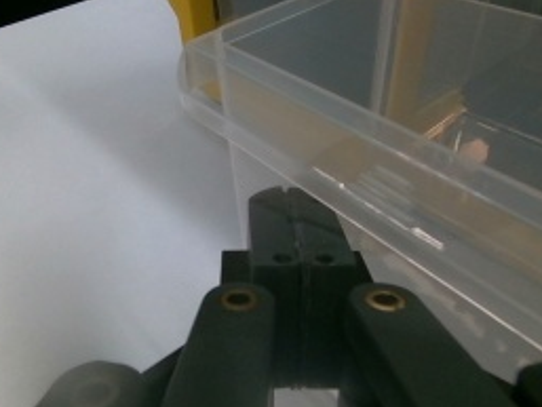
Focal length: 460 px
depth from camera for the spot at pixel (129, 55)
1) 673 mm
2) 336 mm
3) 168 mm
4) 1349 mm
2)
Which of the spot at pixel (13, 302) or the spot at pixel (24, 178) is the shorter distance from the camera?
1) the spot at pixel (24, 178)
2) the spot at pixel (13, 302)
2)
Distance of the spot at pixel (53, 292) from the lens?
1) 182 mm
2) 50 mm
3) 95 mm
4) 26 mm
1)
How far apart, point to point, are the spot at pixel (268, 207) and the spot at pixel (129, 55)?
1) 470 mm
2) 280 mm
2)
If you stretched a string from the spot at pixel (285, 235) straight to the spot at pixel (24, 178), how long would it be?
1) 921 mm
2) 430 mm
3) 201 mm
3)
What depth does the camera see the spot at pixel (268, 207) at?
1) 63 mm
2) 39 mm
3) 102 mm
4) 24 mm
3)
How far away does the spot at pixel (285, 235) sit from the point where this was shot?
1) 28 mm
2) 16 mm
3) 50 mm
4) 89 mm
4)
